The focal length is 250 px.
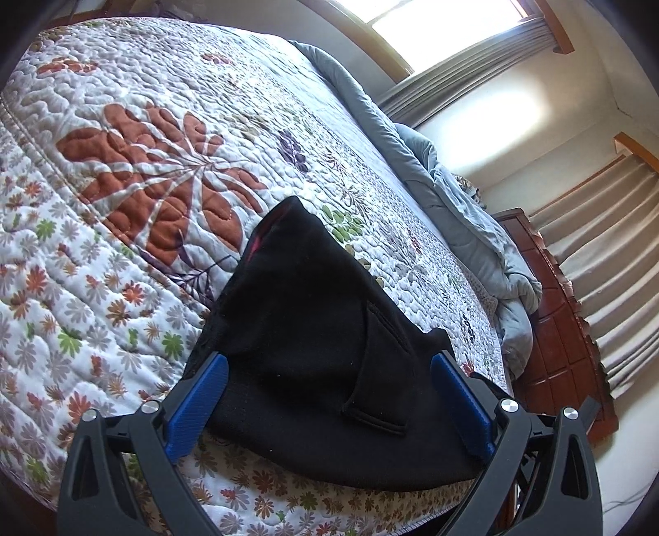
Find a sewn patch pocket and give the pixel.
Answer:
(379,379)

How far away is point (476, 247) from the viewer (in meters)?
1.02

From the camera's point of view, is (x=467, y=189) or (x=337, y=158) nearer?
(x=337, y=158)

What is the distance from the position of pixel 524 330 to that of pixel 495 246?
0.44 meters

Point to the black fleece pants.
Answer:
[313, 330]

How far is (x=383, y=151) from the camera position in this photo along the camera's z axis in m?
1.07

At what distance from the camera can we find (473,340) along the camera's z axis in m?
0.66

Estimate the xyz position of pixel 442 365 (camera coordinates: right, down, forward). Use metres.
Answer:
(0.050, 0.038, 0.099)

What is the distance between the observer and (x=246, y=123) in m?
0.31

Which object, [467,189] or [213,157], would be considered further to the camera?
[467,189]

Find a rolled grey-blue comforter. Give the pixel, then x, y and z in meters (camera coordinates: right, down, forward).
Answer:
(453, 198), at (0.604, -0.394, 1.068)

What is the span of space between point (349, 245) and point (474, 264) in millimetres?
931

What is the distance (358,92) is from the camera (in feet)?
3.46

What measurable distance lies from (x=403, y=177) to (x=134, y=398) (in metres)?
1.21

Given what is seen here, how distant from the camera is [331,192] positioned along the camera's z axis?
412 mm

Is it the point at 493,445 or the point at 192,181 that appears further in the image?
the point at 192,181

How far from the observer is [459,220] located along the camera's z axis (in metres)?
1.04

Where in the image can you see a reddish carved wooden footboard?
[564, 322]

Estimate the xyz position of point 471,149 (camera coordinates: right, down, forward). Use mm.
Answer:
(1337, -1225, 1849)

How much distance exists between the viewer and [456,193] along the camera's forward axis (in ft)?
3.79

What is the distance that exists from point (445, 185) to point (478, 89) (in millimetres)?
1329
